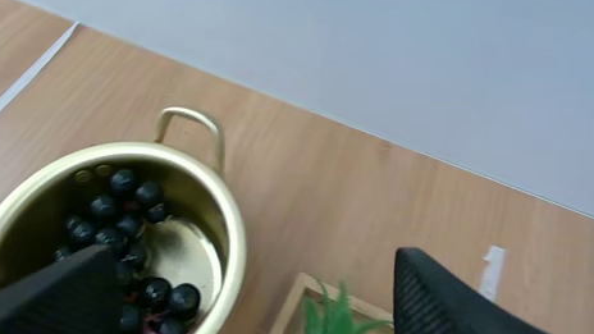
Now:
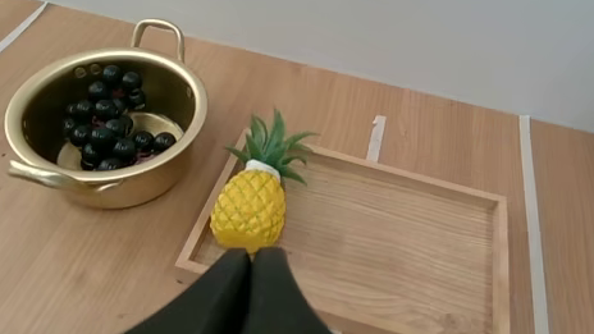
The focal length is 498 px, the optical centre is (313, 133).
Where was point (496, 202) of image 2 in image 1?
out of view
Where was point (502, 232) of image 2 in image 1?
out of view
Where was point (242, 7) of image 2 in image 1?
[321, 67]
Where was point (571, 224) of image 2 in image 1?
out of view
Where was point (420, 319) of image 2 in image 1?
out of view
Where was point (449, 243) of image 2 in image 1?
out of view
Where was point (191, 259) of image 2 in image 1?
out of view
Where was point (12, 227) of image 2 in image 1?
out of view
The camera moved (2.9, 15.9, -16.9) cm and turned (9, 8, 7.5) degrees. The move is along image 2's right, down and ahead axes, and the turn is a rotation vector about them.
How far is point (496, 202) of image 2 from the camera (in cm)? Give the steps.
Same point in image 1: out of view, so can't triangulate
Estimated depth ≈ 46.1 cm
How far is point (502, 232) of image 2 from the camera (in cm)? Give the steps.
Same point in image 1: out of view, so can't triangulate
Estimated depth ≈ 43.5 cm
